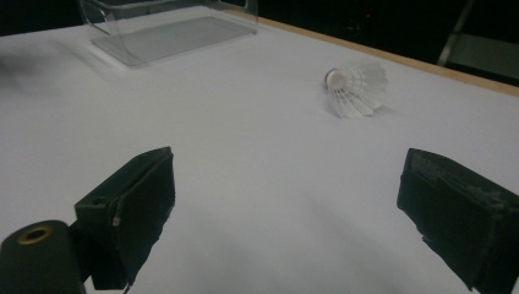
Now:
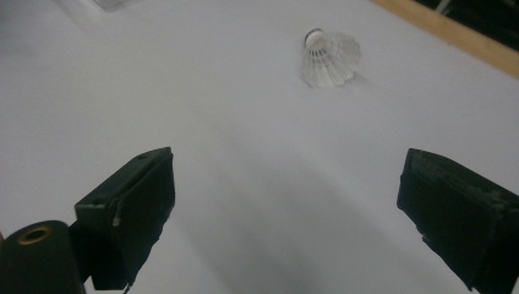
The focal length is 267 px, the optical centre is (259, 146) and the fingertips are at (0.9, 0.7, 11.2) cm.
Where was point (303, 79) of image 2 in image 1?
[330, 111]
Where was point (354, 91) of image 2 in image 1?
[384, 120]
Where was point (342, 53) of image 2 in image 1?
[365, 85]
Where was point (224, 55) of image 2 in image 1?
[247, 96]
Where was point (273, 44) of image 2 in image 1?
[294, 86]
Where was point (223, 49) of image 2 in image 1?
[245, 91]
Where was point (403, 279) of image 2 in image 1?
out of view
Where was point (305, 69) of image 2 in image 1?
[330, 103]
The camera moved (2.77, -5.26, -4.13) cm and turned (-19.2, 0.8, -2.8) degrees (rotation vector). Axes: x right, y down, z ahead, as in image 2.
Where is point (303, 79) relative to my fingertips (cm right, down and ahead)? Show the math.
In image 1: (330, 111)
Lens distortion: small
Corrected for the turn = (330, 111) rotated by (19.2, -0.8, 2.8) degrees = (337, 16)
Disparity in y = 16 - 79 = -63 px
Pixels from centre = 16 - 146 = -130 px
Depth = (focal length · move down - pixels from centre · move ahead) / disparity = (267 · (-5.26) - (-130) · (-4.13)) / (-63) = (-1404.42 - 536.9) / (-63) = -1941.32 / (-63) = 30.8 cm
Right of the camera = (x - centre x) · depth / focal length = (303 - 259) · 30.8 / 267 = 5.1 cm
Down from the camera = (y - centre y) · depth / focal length = (79 - 146) · 30.8 / 267 = -7.7 cm
Offset = (right, down, depth) - fingertips = (5.1, -7.7, 30.8) - (0.9, 0.7, 11.2) = (4.2, -8.4, 19.6) cm
Between the fingers? no
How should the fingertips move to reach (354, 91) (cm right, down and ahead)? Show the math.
In image 1: (384, 120)
Lens distortion: small
Corrected for the turn = (384, 120) rotated by (19.2, -0.8, 2.8) degrees = (394, 30)
Disparity in y = 30 - 91 = -61 px
Pixels from centre = 30 - 146 = -116 px
Depth = (focal length · move down - pixels from centre · move ahead) / disparity = (267 · (-5.26) - (-116) · (-4.13)) / (-61) = (-1404.42 - 479.08) / (-61) = -1883.5 / (-61) = 30.9 cm
Right of the camera = (x - centre x) · depth / focal length = (354 - 259) · 30.9 / 267 = 11.0 cm
Down from the camera = (y - centre y) · depth / focal length = (91 - 146) · 30.9 / 267 = -6.4 cm
Offset = (right, down, depth) - fingertips = (11.0, -6.4, 30.9) - (0.9, 0.7, 11.2) = (10.1, -7.1, 19.7) cm
Between the fingers? no
